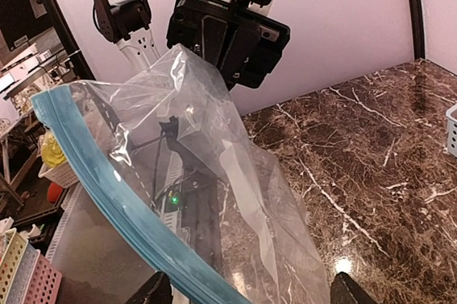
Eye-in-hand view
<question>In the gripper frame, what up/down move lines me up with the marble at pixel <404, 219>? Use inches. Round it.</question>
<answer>You'd move 7 inches down.</answer>
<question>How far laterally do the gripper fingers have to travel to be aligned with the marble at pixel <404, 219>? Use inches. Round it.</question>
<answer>That's 9 inches to the right.</answer>
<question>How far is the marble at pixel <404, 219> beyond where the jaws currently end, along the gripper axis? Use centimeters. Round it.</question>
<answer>Looks like 23 centimeters.</answer>
